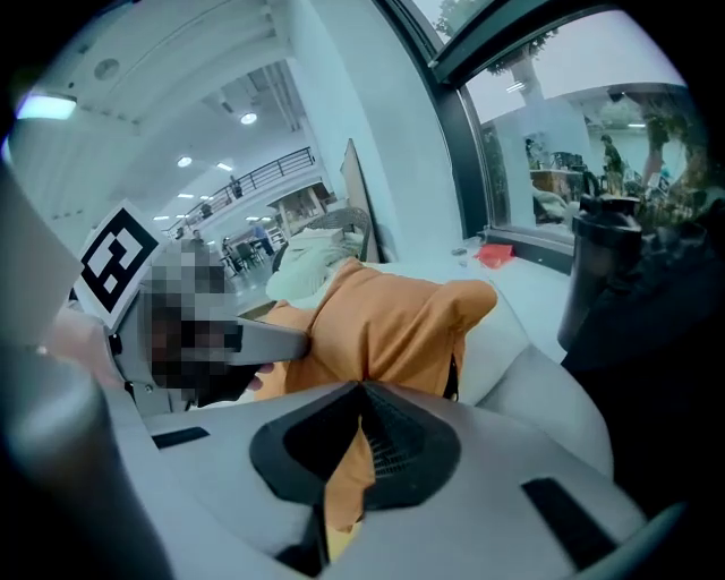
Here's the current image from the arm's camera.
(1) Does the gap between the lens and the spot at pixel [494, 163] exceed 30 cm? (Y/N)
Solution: Y.
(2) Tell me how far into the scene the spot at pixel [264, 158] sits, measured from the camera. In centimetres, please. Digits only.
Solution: 455.8
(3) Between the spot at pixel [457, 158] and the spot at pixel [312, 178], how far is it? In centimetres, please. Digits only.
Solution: 639.7
